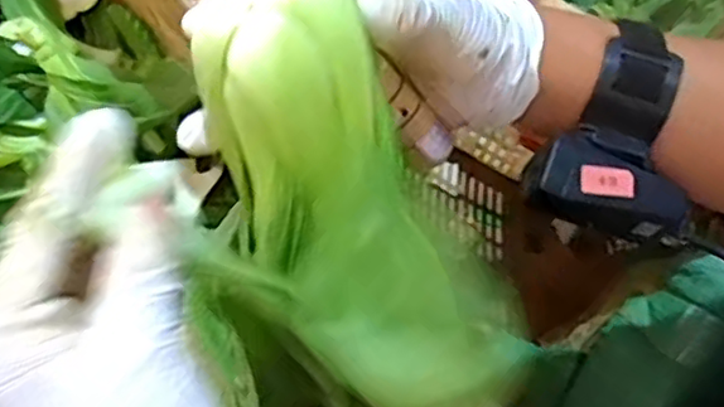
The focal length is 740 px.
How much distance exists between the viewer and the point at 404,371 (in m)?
0.230

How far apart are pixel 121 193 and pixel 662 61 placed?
0.792 feet

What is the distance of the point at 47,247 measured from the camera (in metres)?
0.224

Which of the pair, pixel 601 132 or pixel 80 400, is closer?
pixel 80 400

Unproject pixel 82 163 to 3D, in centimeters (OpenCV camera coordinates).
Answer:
(-8.8, -1.3, 23.2)

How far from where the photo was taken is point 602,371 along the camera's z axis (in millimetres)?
533

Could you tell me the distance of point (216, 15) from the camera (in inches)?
10.47

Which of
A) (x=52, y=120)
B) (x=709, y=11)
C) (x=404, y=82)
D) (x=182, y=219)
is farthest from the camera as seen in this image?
(x=709, y=11)

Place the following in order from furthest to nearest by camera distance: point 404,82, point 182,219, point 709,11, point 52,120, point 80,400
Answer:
1. point 709,11
2. point 52,120
3. point 404,82
4. point 182,219
5. point 80,400

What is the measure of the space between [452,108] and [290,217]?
0.365ft

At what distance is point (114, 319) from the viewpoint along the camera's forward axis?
216 millimetres

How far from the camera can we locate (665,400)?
51.3cm

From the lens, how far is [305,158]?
0.262m

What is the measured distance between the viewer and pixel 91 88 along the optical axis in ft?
1.916

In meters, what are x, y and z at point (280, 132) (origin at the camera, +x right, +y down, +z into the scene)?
(-0.029, -0.025, 0.261)

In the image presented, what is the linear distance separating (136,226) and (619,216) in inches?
8.37

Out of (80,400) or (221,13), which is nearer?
(80,400)

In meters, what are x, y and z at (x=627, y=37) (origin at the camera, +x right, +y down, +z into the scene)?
(0.122, -0.077, 0.344)

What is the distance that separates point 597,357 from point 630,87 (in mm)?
264

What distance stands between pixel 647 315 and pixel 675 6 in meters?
0.423

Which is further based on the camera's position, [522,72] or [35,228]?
[522,72]

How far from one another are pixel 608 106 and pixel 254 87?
17.0cm

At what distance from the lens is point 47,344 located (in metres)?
0.214
